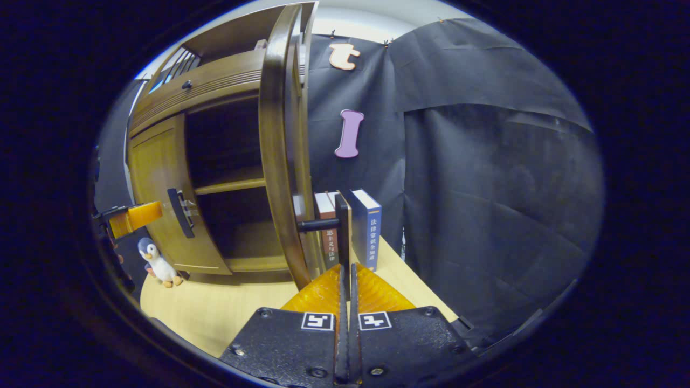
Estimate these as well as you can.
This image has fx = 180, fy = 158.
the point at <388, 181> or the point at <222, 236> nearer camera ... The point at <222, 236>
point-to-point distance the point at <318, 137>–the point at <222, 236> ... 754 millimetres
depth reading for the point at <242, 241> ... 561 millimetres
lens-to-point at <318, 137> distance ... 905 millimetres
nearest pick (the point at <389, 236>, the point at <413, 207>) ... The point at <413, 207>
